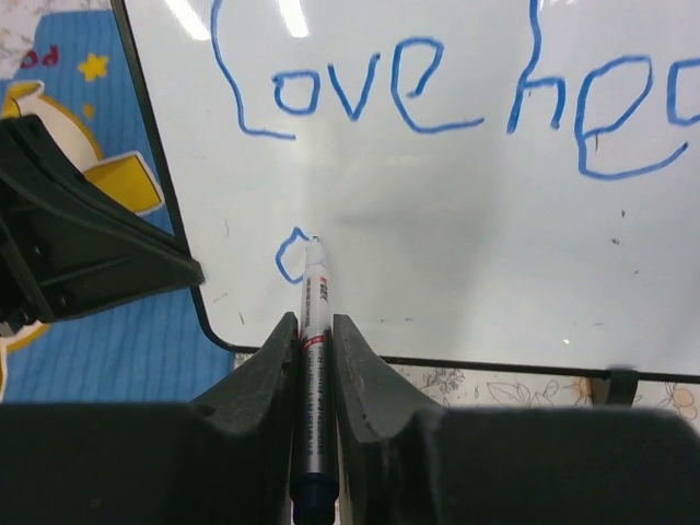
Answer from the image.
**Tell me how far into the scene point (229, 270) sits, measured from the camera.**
approx. 24.9 centimeters

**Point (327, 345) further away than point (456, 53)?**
no

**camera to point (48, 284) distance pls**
approx. 22.9 centimeters

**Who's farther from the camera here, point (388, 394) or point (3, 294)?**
point (3, 294)

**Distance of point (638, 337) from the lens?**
approx. 22.7 centimeters

